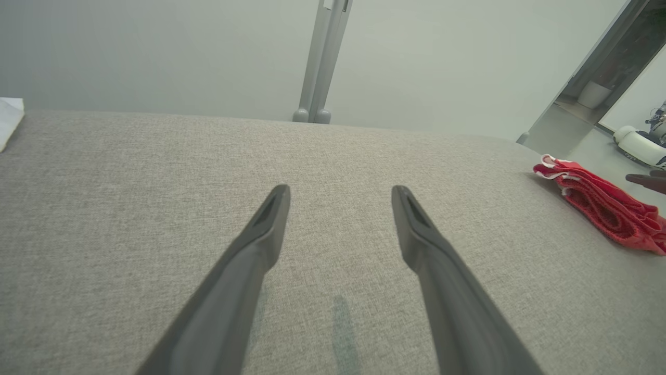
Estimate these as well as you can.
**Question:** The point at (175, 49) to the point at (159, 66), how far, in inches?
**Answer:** 1.7

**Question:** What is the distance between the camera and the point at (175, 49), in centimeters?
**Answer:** 43.1

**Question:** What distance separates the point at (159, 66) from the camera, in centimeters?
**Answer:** 43.8

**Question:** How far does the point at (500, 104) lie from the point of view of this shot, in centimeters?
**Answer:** 86.1

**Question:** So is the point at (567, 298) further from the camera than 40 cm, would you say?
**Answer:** Nope.

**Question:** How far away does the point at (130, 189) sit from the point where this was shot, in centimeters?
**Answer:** 16.0

